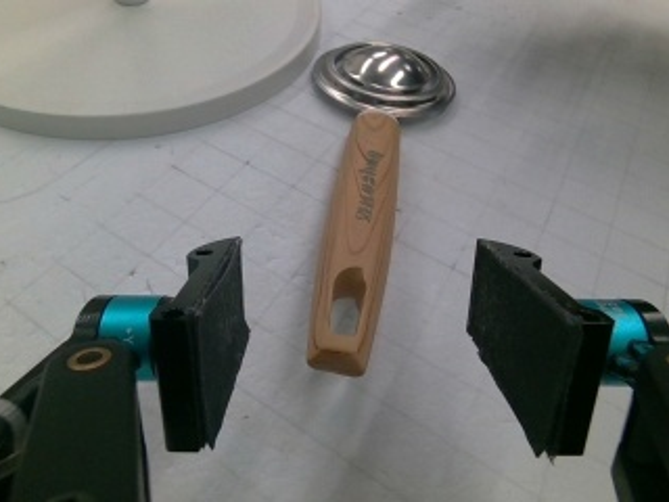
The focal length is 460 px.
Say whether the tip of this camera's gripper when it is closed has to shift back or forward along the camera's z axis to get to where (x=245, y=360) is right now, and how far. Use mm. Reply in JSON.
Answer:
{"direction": "forward", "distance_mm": 27}

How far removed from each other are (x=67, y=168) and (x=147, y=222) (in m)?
0.047

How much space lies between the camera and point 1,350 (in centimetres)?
13.4

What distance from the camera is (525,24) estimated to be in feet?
0.954

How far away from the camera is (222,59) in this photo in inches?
8.55

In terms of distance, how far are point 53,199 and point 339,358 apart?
0.131m

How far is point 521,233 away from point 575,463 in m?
0.086

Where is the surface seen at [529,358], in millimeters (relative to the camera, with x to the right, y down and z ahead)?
(33, 18, 79)

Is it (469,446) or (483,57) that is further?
(483,57)

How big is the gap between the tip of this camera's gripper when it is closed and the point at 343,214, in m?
0.040

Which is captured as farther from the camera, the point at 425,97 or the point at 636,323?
the point at 425,97

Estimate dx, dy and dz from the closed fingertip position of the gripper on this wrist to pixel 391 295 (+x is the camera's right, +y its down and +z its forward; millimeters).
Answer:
(16, 8, 47)

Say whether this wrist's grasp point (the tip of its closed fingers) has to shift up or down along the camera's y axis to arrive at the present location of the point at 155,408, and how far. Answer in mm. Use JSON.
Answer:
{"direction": "down", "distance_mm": 34}

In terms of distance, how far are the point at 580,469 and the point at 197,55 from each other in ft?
0.741

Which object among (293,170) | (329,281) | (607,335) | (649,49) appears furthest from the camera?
(649,49)

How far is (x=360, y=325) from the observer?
0.405ft

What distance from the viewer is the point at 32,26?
219 mm

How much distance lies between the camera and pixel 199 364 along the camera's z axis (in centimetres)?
7.0

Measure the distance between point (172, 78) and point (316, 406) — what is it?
159 millimetres

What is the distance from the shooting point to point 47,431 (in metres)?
0.050

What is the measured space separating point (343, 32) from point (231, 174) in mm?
131

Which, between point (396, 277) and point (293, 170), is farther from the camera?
point (293, 170)

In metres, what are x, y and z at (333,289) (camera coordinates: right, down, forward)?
(-0.001, 0.011, 0.131)

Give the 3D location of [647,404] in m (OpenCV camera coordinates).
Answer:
(0.042, 0.021, 0.062)

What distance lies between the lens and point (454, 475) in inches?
5.03

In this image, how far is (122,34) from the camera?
223 millimetres

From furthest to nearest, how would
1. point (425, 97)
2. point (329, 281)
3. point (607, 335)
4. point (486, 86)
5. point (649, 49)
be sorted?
point (649, 49)
point (486, 86)
point (425, 97)
point (329, 281)
point (607, 335)
